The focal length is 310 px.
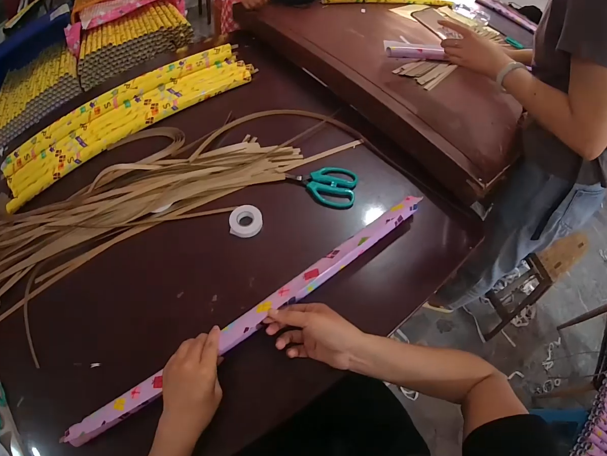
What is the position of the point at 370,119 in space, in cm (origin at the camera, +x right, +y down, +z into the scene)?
(14.4, -23.9, 64.7)

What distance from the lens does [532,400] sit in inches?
37.27

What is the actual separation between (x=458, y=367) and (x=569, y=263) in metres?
0.845

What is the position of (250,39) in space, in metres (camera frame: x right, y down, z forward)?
(-0.185, -0.569, 0.825)

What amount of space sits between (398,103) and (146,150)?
1.751 feet

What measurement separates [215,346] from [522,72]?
0.627m

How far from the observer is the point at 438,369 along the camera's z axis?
0.322 m

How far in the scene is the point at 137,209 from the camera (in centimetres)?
50.1

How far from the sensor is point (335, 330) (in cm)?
34.9

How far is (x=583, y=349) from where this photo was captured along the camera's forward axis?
39.39 inches

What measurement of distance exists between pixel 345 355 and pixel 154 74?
2.437 feet

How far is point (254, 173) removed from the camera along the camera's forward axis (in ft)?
1.817

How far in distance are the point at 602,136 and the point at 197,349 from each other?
25.03 inches

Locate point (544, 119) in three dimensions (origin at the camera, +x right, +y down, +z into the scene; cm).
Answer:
(37.0, -16.5, 35.6)

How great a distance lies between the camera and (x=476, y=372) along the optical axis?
32.2cm

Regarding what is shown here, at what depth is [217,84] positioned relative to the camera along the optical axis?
2.216 ft

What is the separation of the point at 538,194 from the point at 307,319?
53.5 cm

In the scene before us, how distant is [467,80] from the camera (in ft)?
2.153
